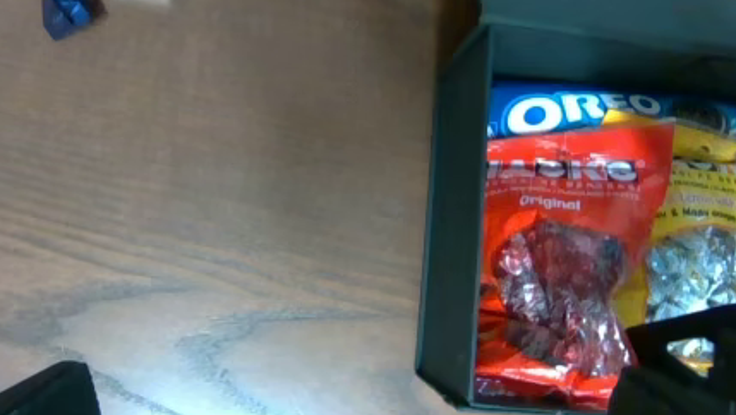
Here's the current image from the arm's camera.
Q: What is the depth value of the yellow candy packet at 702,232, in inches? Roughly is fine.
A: 12 inches.
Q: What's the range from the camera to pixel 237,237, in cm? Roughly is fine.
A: 32 centimeters.
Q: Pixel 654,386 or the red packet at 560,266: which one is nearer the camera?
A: Pixel 654,386.
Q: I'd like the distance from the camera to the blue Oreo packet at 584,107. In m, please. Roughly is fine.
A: 0.31 meters.
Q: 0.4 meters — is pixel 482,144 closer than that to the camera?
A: Yes.
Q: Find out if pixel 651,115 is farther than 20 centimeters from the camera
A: Yes.
